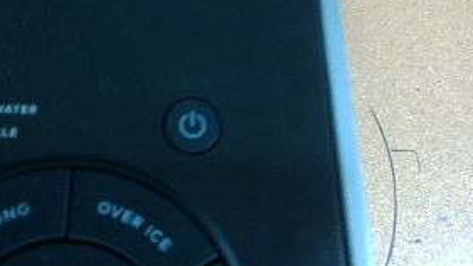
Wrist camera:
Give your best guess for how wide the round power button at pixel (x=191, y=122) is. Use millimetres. 11 millimetres
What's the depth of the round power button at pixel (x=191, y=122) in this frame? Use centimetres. 10.7 centimetres
